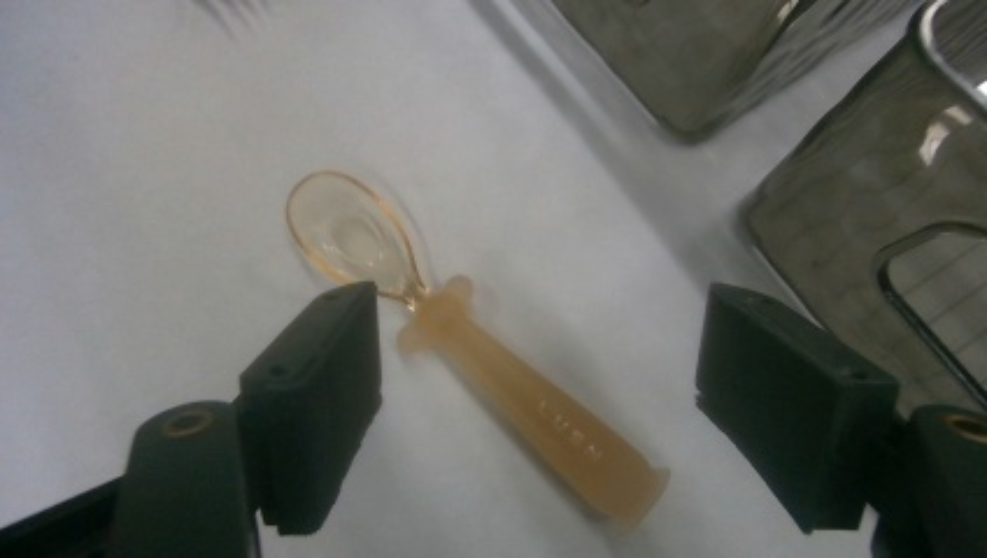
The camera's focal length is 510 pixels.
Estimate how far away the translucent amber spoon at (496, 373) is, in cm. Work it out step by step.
Actual size ≈ 14.1 cm
Endpoints: (298, 185), (644, 513)
Size in the image = sqrt((644 - 298)^2 + (513 - 185)^2) = 477 px
Distance = focal length * actual size / size in the image = 510 * 14.1 / 477 = 15.1 cm
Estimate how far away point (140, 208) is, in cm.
16.4
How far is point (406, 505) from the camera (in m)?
0.139
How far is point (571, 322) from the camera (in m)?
0.153
